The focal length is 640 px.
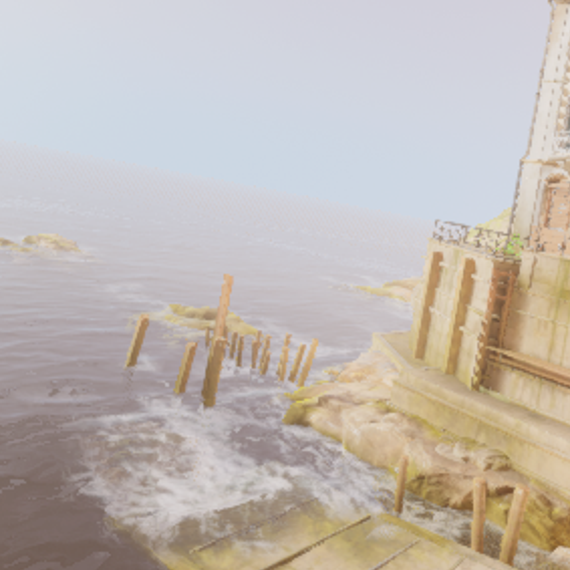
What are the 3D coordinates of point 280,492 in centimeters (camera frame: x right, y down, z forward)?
(-7, 616, 2146)

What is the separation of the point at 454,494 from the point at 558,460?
3.51 m

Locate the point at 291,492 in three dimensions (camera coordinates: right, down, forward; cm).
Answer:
(24, 619, 2157)

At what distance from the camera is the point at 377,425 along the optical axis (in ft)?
82.2

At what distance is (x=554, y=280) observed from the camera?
23964 mm

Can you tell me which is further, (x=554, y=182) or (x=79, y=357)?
(x=79, y=357)

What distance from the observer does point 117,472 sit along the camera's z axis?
20.9 meters

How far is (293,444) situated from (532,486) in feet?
29.3

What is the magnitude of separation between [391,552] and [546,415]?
850 centimetres

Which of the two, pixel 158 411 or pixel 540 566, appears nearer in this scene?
pixel 540 566

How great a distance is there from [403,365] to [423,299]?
3523 millimetres

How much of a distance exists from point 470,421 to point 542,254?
671cm

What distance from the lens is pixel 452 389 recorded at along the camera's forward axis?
990 inches

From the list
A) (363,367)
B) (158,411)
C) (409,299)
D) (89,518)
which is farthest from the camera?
(409,299)

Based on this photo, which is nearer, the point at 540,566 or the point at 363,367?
the point at 540,566

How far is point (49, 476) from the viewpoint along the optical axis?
70.7ft

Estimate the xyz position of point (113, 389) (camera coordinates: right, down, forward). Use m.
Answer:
(-7.45, 4.29, 29.89)

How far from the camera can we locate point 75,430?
25162 mm

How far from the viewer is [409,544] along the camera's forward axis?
19.2 m

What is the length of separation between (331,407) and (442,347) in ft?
19.4

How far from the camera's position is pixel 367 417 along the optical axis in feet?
84.5

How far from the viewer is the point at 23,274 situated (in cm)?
4998

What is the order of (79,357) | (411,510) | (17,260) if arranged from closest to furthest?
(411,510)
(79,357)
(17,260)
